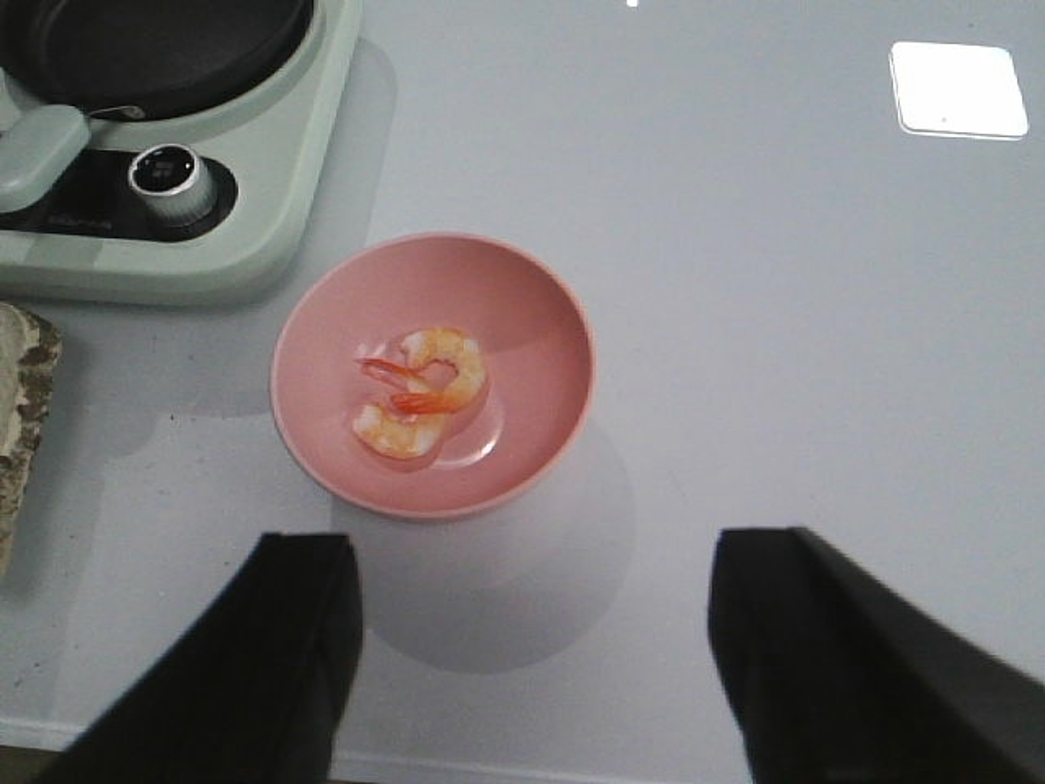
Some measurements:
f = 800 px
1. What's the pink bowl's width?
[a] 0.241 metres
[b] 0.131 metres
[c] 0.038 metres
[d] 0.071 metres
[b] 0.131 metres
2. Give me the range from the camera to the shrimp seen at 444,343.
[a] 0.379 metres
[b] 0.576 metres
[a] 0.379 metres
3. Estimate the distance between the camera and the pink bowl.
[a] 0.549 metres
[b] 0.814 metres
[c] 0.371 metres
[c] 0.371 metres
